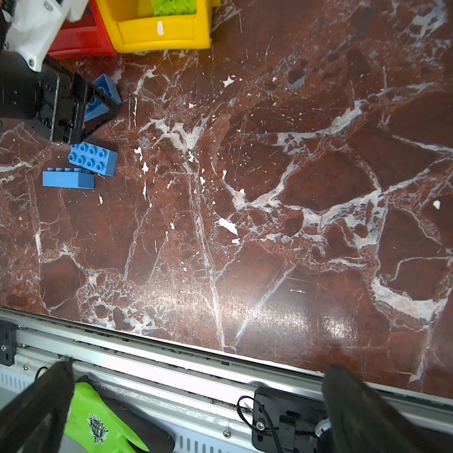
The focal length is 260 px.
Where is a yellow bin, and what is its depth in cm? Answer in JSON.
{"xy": [139, 32], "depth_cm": 28.7}
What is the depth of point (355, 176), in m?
0.263
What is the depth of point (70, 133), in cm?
28.0
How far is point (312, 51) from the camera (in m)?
0.268
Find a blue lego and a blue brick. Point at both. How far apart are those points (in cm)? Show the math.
Blue lego: pixel (89, 156), depth: about 34.7 cm
Blue brick: pixel (94, 110), depth: about 33.5 cm
Gap in the image plane: about 5.4 cm
Depth gap = 34.7 - 33.5 = 1.2 cm
Distance = sqrt(gap in the image plane^2 + depth gap^2) = sqrt(5.4^2 + 1.2^2) = 5.5 cm
